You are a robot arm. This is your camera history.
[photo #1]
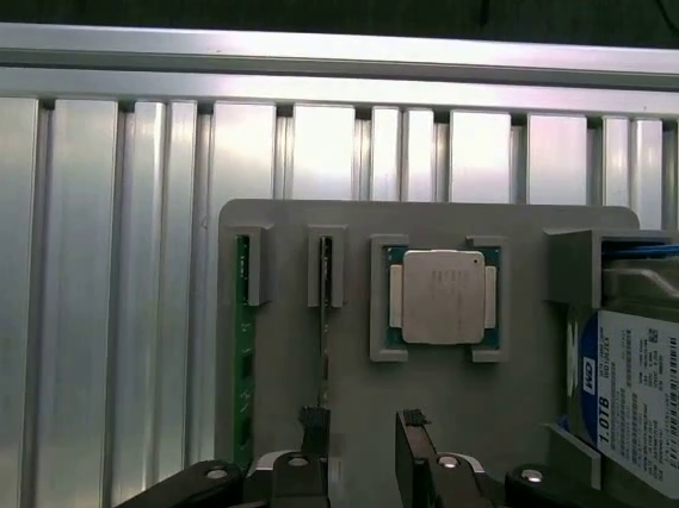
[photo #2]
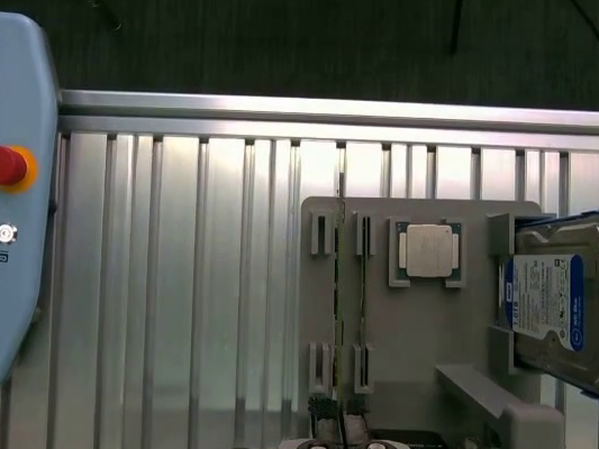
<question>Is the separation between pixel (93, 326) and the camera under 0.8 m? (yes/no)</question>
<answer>Yes</answer>
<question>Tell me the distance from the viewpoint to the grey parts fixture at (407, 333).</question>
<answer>The depth is 0.367 m.</answer>
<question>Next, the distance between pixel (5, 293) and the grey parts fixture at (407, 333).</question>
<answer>Approximately 0.320 m.</answer>
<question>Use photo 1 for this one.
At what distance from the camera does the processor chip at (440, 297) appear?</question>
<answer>0.214 m or so.</answer>
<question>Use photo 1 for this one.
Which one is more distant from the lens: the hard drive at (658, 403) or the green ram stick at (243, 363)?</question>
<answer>I'd go with the green ram stick.</answer>
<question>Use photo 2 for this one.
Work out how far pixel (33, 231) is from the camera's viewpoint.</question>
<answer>About 0.343 m.</answer>
